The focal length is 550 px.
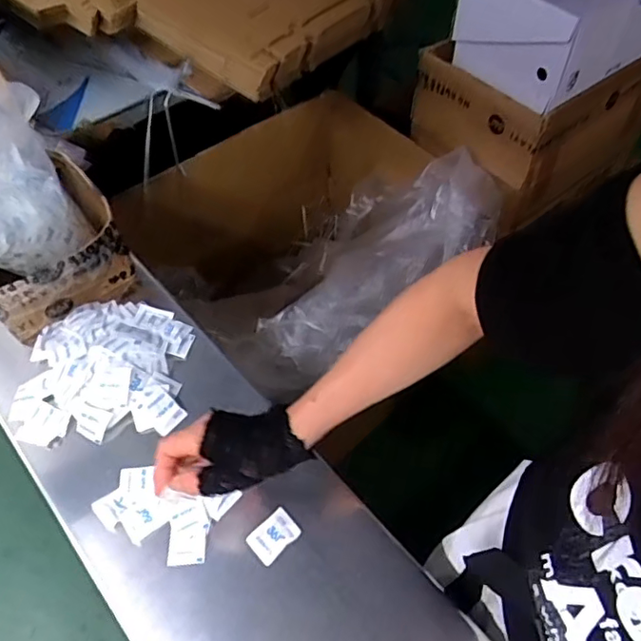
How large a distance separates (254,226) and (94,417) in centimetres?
76.7

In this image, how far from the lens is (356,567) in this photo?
1.764ft

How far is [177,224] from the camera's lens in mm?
1158

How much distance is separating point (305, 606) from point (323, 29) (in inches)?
31.74

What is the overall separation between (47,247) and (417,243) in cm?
55.7

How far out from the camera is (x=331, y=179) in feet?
4.442

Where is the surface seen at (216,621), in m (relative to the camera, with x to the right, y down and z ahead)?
(-0.094, 0.274, 0.522)

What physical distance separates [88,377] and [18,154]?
11.55 inches

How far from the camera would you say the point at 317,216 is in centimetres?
145.6

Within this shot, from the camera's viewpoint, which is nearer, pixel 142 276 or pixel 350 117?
pixel 142 276

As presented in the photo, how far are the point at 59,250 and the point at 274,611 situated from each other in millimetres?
475

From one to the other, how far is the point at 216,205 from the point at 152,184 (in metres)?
0.169

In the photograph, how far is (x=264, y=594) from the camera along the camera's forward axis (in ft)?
1.741

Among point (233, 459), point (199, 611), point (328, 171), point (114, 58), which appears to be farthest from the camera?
point (328, 171)

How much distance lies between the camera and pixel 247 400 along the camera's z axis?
2.142 feet

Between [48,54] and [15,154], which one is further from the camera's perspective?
[48,54]

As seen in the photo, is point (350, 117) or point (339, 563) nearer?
point (339, 563)

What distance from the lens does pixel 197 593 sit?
535 mm

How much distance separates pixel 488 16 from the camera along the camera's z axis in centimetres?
81.7

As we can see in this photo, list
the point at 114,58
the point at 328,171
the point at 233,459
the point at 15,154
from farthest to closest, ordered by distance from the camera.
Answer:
the point at 328,171 → the point at 114,58 → the point at 15,154 → the point at 233,459

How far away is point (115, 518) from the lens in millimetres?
576

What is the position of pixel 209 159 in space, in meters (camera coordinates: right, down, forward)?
(-0.223, -0.328, 1.132)

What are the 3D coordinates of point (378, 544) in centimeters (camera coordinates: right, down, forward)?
(5.8, 22.0, 55.1)
